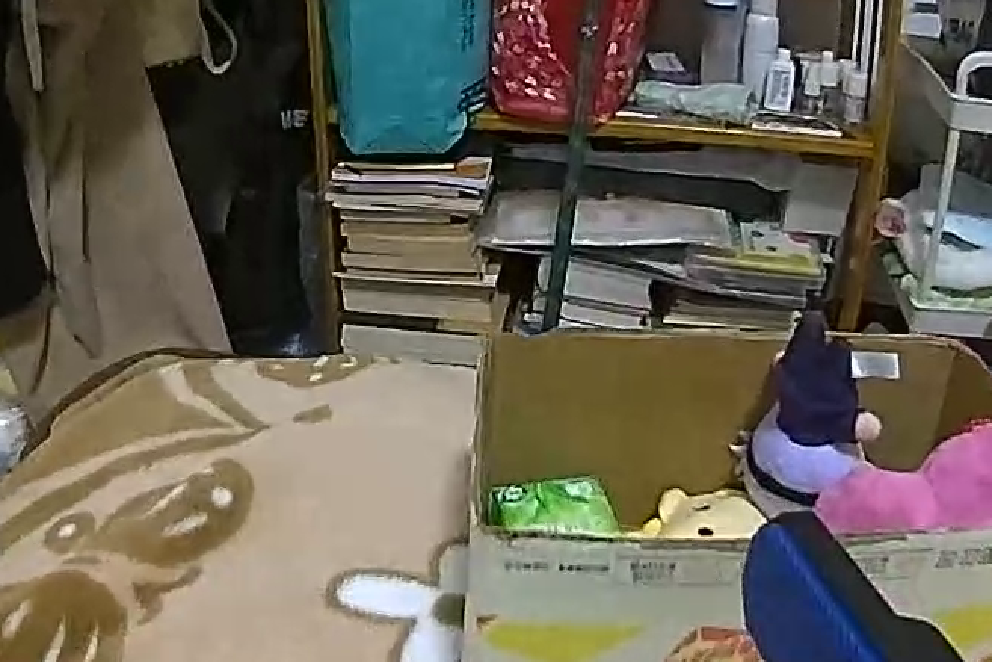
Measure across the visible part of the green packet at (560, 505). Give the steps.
True size ~ 5.8 cm
Edges: (488, 504), (612, 506)
Size in the image = sqrt((612 - 488)**2 + (506 - 504)**2) = 124 px
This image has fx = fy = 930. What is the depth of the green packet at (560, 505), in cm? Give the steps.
Depth = focal length * true size / size in the image = 930 * 5.8 / 124 = 43.5 cm
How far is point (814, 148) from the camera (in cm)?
97.9
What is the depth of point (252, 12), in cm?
122.3
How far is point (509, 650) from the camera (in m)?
0.308
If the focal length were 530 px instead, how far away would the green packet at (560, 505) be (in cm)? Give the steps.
Depth = focal length * true size / size in the image = 530 * 5.8 / 124 = 24.8 cm
